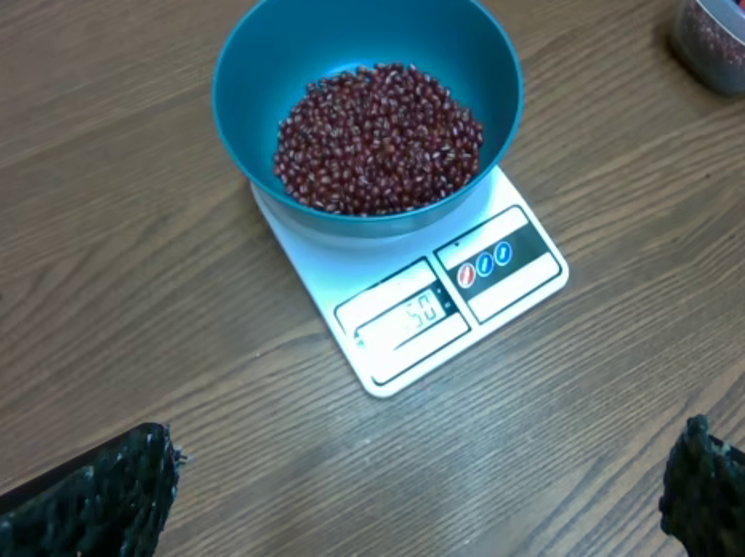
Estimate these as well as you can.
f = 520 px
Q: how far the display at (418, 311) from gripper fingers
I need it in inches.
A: Around 9.0 in
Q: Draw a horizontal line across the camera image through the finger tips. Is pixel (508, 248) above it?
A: Yes
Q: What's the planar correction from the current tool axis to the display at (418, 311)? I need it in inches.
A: 0.3 in left / 3.7 in down
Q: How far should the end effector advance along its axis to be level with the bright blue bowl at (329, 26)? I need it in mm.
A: Around 295 mm
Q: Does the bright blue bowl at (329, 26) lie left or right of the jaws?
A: Left
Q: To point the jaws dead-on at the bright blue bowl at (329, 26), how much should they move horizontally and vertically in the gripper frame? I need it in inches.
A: 2.6 in left / 2.6 in up
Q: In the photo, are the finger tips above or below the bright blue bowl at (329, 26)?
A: Below
